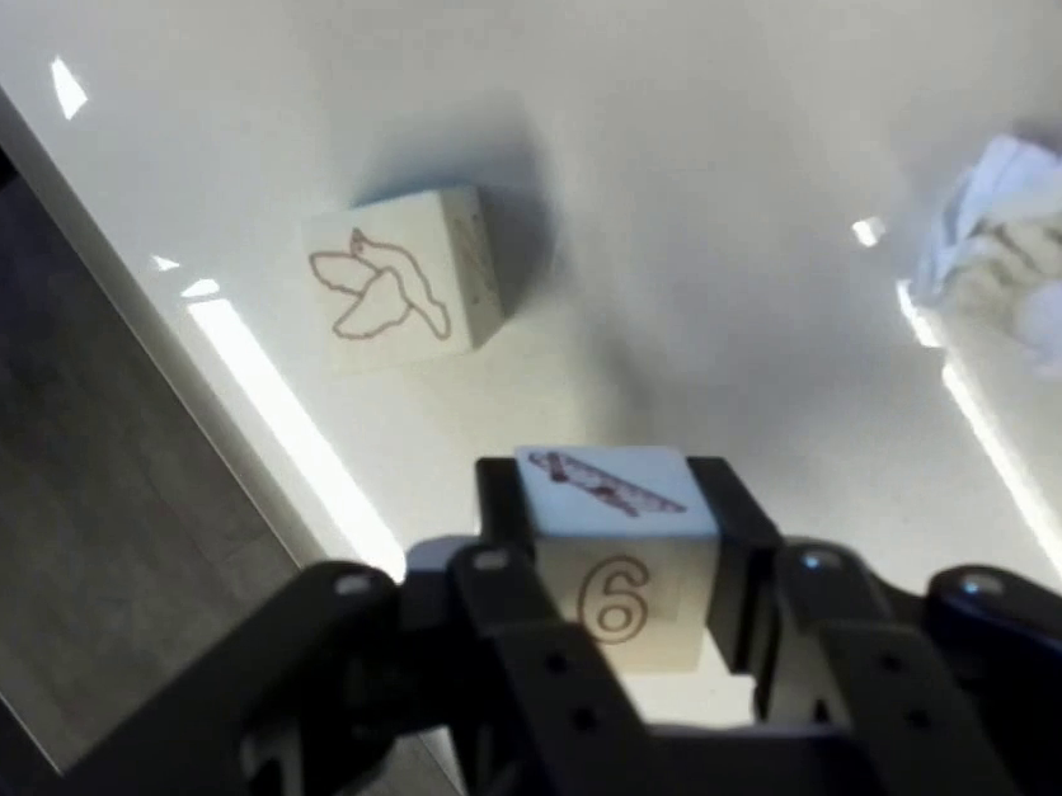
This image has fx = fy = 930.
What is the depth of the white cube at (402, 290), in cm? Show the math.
Actual size ≈ 2.9 cm
Endpoints: (384, 201), (416, 359)
Size in pixels = √((416 − 384)² + (359 − 201)²) = 161 px
Depth = focal length × actual size ÷ size in pixels = 930 × 2.9 ÷ 161 = 16.8 cm
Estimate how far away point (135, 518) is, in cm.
134.6
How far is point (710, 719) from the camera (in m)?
0.210
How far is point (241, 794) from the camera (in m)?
0.088
